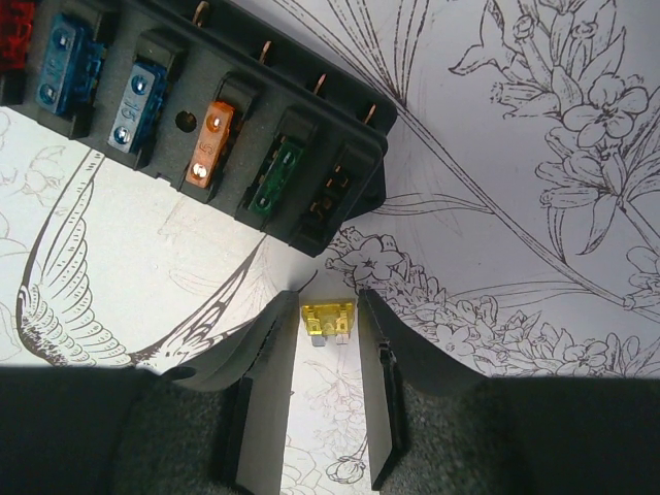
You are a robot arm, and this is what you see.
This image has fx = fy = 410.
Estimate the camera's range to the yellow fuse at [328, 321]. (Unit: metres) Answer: 0.152 m
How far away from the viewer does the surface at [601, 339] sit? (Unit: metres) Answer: 0.161 m
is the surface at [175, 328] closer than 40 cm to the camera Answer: yes
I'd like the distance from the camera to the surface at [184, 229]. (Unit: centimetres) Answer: 13.8 cm
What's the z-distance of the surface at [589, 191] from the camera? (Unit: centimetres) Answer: 13.1 cm
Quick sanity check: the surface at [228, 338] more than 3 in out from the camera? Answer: yes
